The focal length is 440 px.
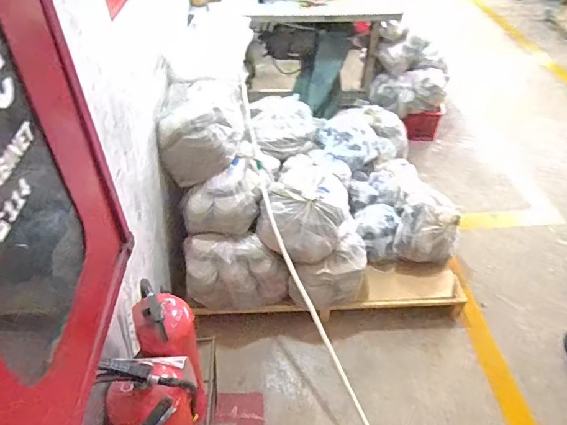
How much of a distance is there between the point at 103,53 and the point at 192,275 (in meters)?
0.823

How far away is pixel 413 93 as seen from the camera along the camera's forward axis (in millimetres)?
2672

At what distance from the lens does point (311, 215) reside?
1.623m

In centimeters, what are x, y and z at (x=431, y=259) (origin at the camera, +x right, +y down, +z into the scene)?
(62.9, 20.0, 188.1)

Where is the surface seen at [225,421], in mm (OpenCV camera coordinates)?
(-198, 711, 1464)

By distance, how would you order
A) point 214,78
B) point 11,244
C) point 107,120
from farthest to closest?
point 214,78
point 107,120
point 11,244

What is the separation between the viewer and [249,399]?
60.18 inches

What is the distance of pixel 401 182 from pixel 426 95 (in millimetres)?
856

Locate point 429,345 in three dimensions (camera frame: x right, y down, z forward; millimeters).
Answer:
(579, 532, 1741)

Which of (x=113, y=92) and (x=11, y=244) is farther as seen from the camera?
(x=113, y=92)

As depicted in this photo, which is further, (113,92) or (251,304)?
(251,304)

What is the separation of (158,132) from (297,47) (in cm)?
138.3

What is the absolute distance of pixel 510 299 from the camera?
2.001m

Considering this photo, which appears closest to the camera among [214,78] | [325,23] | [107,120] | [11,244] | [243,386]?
[11,244]

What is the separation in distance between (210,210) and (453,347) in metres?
1.086

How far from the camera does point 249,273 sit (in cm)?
168.0

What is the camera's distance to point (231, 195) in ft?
5.357

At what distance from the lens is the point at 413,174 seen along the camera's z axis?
226.1 centimetres

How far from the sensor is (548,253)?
213.9 cm

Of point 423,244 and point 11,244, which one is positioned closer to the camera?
point 11,244

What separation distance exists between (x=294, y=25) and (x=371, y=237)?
1420mm

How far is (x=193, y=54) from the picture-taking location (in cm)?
195.5

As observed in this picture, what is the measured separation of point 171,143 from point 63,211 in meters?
1.255
